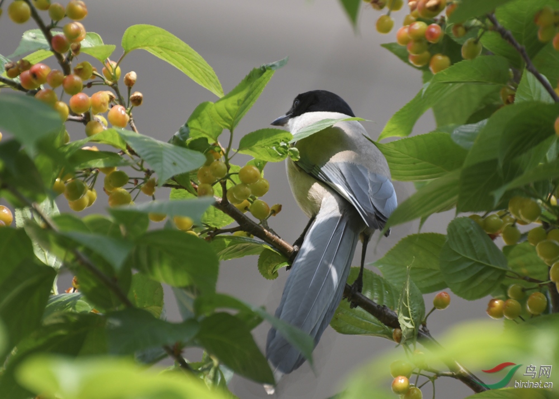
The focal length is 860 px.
<question>I'm wondering whether the bird seen at (333, 215) is less wide than 15 centimeters. (yes/no)</question>
<answer>Yes.</answer>
<question>What's the end-to-end length of the green leaf seen at (445, 88) (centimetres)?</question>
<answer>11.0 centimeters.</answer>
<question>What depth would a depth sensor at the camera report for the bird seen at (333, 215) (centimetres)?</question>
<answer>87.4 centimeters.</answer>
<question>I want to know how far the green leaf seen at (445, 88) is from the camera. [centimetres]</question>
<answer>64.0 centimeters.</answer>
